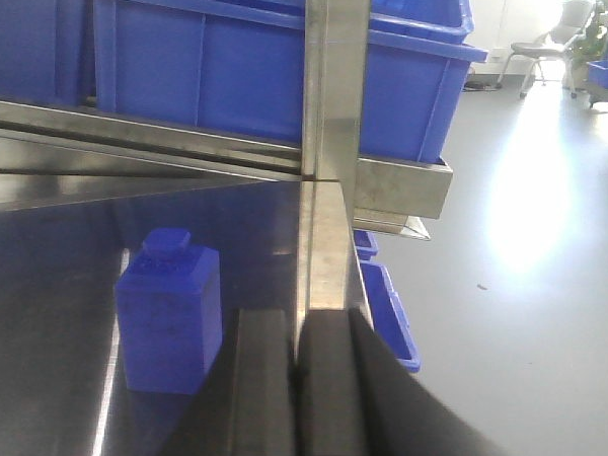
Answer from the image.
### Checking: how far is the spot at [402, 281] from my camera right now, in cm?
It's about 178.8 centimeters away.

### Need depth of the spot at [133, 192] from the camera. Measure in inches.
Close to 21.0 inches.

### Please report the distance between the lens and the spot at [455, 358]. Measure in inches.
Its depth is about 56.8 inches.

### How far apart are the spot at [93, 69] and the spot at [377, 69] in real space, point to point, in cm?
Estimated: 37.6 centimeters.

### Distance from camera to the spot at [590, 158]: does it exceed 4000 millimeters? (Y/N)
N.

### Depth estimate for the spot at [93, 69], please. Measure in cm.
Its depth is about 66.4 centimeters.

